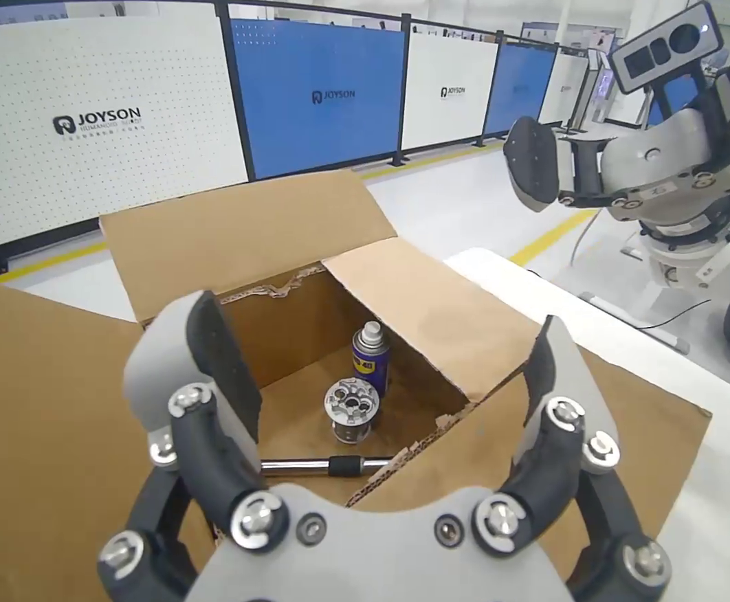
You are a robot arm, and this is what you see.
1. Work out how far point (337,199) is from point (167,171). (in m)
2.05 m
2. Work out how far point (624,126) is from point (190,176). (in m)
6.67 m
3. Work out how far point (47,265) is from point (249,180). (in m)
1.26 m
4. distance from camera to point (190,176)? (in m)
2.08 m
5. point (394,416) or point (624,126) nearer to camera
Point (394,416)
